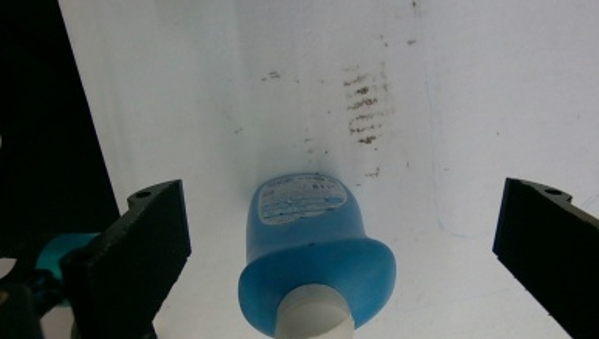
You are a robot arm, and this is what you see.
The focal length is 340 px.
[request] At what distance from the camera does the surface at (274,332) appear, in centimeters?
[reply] 16.4 cm.
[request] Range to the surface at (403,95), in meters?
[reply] 0.307 m.
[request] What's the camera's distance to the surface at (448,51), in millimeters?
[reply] 301 mm.
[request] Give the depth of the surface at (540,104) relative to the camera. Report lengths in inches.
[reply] 12.5 in.
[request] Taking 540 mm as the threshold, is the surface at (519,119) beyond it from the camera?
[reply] Nope.
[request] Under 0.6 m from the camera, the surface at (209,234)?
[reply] Yep.
